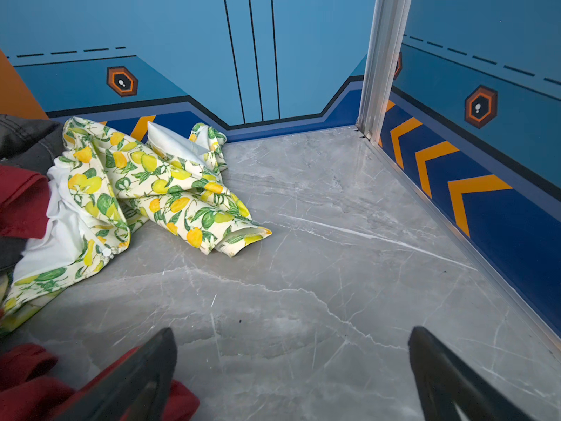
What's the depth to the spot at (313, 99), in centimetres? 47.5
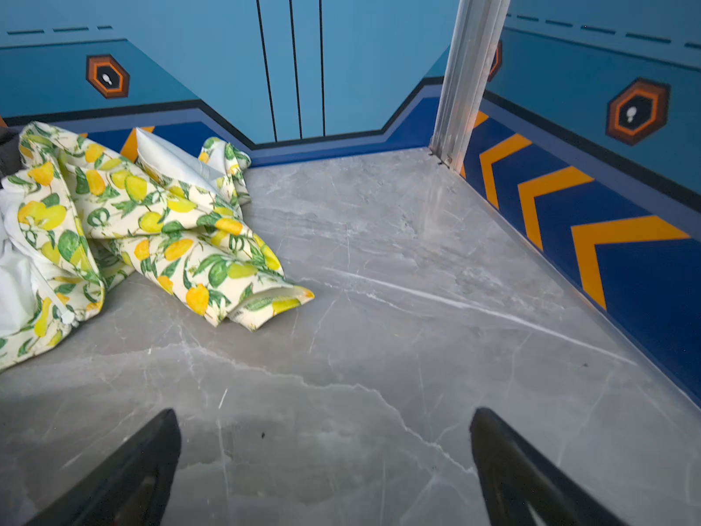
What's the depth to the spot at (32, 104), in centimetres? 31.4
